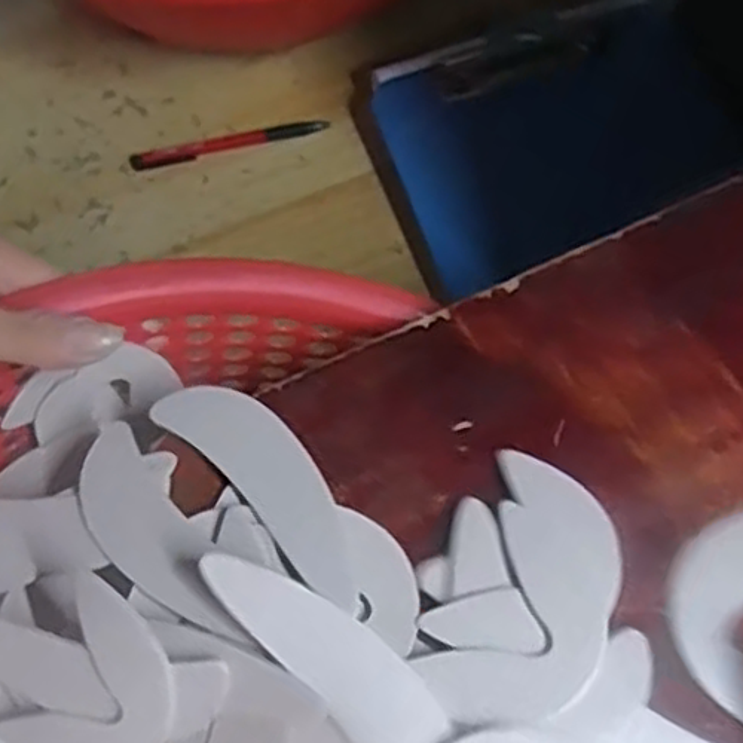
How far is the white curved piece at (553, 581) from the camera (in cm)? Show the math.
Edge pixels: (568, 475), (465, 722)
Physical span across the view ~ 8.1 cm
Span in the image = sqrt((568 - 465)**2 + (722 - 475)**2) = 268 px
Focal length ~ 950 px
Depth = focal length * physical span / span in the image = 950 * 8.1 / 268 = 28.7 cm
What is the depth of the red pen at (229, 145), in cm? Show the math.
Edge pixels: (129, 164), (329, 123)
Physical span across the view ~ 13.9 cm
Span in the image = sqrt((329 - 129)**2 + (164 - 123)**2) = 204 px
Depth = focal length * physical span / span in the image = 950 * 13.9 / 204 = 64.7 cm
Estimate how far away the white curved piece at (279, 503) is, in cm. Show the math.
Edge pixels: (160, 399), (358, 610)
Physical span across the view ~ 9.4 cm
Span in the image = sqrt((358 - 160)**2 + (610 - 399)**2) = 289 px
Depth = focal length * physical span / span in the image = 950 * 9.4 / 289 = 30.9 cm
